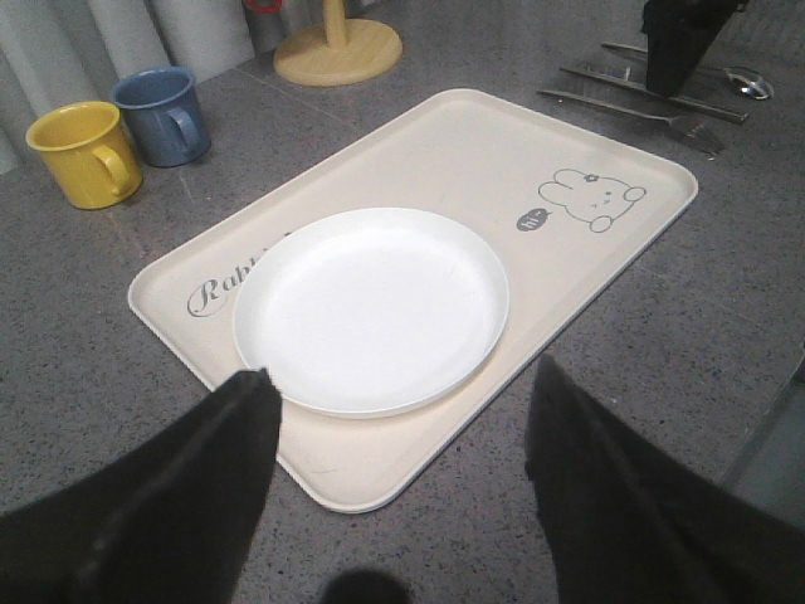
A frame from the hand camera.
Question: A puck slides from the blue mug near x=157, y=101 horizontally toward the right border of the image. Will it go over the image's central vertical line? Return JSON.
Answer: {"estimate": "yes"}

Question: Compared with the yellow mug near x=79, y=139, is the white plate near x=375, y=307 the object that calls for a wider grip from the robot hand? Return JSON.
Answer: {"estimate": "yes"}

Question: Pushing it away from the image centre, which direction does the yellow mug near x=79, y=139 go: right or left? Return JSON.
Answer: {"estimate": "left"}

Question: Would shoving the yellow mug near x=79, y=139 rightward bring it closer to the middle of the picture? Return JSON.
Answer: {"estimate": "yes"}

